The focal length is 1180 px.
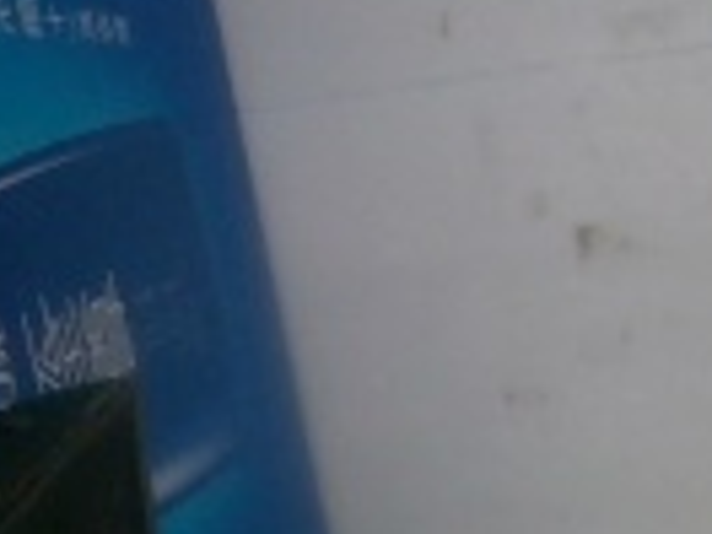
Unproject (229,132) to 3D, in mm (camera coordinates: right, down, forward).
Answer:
(-27, -30, 274)

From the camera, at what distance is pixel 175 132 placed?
9.42 inches

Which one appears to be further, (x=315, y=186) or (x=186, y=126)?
(x=315, y=186)

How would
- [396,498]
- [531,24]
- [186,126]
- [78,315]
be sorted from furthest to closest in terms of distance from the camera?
[396,498] → [531,24] → [186,126] → [78,315]

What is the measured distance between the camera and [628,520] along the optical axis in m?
0.280

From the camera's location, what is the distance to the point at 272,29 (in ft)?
0.919

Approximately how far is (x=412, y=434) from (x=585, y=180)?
75 mm

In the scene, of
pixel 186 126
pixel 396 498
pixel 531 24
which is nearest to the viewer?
pixel 186 126

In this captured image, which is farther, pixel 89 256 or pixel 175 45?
pixel 175 45

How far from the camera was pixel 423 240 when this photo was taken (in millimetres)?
280

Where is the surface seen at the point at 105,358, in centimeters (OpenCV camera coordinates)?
(-3.8, 1.5, 19.3)

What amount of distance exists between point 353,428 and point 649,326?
0.253 ft

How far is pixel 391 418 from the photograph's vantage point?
0.289m

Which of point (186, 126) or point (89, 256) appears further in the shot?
point (186, 126)

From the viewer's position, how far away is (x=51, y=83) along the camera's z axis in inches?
7.57

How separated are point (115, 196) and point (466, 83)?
9.7 centimetres

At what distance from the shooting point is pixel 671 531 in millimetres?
278

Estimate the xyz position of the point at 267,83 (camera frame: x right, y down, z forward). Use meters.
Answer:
(-0.019, -0.042, 0.282)

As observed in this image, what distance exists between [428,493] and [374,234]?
6.6 cm

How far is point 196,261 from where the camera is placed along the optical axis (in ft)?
0.787

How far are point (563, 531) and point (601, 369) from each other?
0.043 m

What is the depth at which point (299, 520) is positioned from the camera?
0.901ft

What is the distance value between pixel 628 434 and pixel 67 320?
14.6 cm
